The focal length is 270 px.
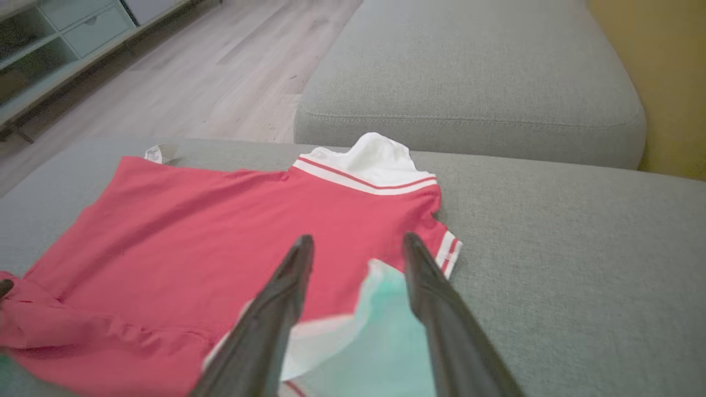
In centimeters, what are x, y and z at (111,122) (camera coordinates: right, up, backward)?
(-121.4, 49.5, -131.7)

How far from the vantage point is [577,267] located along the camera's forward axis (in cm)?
20.0

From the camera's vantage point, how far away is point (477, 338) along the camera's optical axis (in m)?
0.064

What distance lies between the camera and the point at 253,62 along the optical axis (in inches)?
56.85

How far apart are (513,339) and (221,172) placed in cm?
32.6

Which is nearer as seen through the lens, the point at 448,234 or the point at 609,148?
the point at 448,234

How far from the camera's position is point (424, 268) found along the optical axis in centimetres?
8.7

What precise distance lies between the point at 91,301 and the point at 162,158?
0.698 ft

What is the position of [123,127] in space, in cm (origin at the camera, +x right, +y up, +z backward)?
(-109.7, 44.4, -125.6)

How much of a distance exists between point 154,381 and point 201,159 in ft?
0.895

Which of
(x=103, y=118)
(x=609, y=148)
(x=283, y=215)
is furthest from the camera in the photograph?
(x=103, y=118)

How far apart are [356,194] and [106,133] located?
158.9 cm

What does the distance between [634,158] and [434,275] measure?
0.470 m

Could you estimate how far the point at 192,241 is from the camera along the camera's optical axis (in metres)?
0.260

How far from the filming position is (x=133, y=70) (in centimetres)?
169.7

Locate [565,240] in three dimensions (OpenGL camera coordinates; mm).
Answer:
(171, -16, -215)

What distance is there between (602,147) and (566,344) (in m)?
0.327

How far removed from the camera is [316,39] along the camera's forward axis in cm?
149.5

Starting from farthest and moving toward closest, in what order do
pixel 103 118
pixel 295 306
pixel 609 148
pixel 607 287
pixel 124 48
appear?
pixel 124 48 → pixel 103 118 → pixel 609 148 → pixel 607 287 → pixel 295 306

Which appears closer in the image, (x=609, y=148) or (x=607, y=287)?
(x=607, y=287)

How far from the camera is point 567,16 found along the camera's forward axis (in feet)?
1.574

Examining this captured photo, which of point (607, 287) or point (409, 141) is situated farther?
point (409, 141)

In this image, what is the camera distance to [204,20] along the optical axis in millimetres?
2104
